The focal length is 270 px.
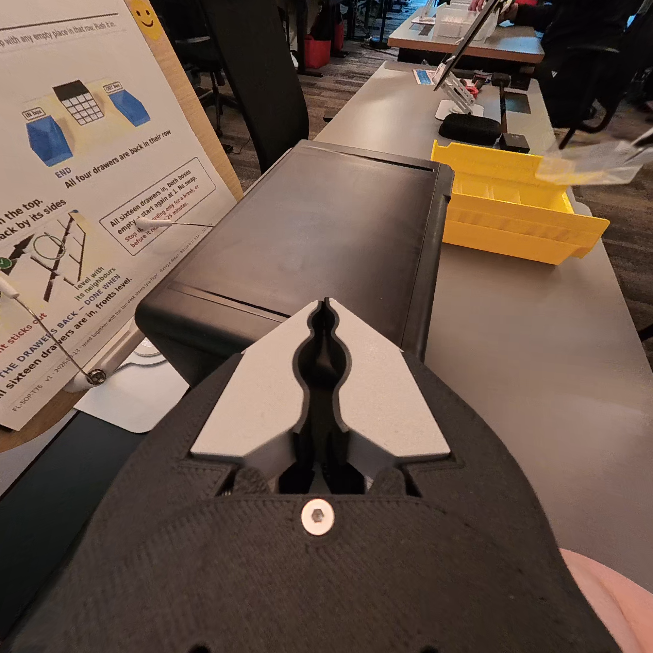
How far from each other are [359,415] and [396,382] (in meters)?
0.017

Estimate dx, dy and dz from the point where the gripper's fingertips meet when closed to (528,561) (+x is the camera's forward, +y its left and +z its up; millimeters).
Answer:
(-105, -36, -55)

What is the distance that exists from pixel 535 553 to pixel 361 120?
1.212 meters

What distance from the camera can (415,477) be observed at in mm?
60

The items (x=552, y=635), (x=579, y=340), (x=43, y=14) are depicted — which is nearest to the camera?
(x=552, y=635)

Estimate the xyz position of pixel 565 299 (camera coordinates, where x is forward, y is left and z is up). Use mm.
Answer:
(464, -404, 45)

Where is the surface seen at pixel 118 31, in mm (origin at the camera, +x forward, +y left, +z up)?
(216, 163, 232)

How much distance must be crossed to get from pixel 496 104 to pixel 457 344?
129.1 centimetres

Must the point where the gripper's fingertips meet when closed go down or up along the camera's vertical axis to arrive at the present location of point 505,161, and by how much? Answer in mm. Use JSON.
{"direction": "up", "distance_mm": 327}

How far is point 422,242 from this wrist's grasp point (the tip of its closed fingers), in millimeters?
92

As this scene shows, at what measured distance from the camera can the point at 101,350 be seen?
0.701 feet

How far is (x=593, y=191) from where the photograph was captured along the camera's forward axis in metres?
2.071

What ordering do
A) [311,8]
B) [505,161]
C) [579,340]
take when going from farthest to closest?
[311,8] → [505,161] → [579,340]

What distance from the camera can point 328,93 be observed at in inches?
125.52

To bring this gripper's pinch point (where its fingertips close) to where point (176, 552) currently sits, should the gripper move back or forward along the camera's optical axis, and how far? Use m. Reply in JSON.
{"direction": "back", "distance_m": 0.107}

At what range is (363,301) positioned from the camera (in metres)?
0.160

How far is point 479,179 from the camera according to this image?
23.67 inches

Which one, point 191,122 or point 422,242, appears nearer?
point 422,242

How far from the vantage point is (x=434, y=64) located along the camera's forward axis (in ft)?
4.901

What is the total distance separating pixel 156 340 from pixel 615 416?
0.516 m

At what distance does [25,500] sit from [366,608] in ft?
1.333

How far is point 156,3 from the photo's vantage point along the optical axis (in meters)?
1.976

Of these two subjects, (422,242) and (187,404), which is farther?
(422,242)

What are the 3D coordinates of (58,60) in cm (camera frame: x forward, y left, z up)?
(18.6, 18.2, 18.1)

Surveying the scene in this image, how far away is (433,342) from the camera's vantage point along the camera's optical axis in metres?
0.403

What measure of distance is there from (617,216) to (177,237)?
2778 millimetres

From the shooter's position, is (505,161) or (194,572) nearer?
(194,572)
